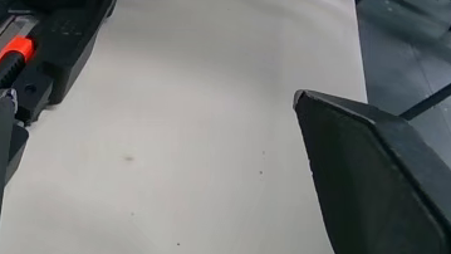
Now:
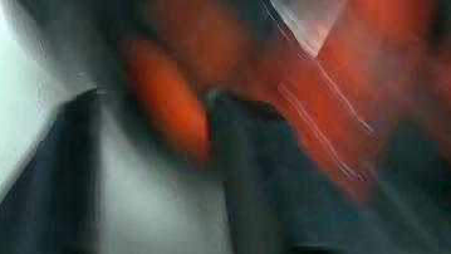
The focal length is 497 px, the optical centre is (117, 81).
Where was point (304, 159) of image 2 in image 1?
on the gripper
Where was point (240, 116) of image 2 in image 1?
on the gripper
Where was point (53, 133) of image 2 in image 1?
on the gripper
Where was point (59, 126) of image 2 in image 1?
on the gripper
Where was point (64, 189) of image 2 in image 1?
on the gripper
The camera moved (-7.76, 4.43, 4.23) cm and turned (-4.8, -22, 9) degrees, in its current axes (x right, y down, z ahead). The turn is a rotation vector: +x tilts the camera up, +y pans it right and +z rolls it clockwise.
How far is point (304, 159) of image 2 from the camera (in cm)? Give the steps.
In image 1: it moves with the camera, so can't triangulate
Depth ~ 7.2 cm
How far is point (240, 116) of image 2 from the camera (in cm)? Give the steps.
In image 1: it moves with the camera, so can't triangulate
Depth ~ 8.2 cm
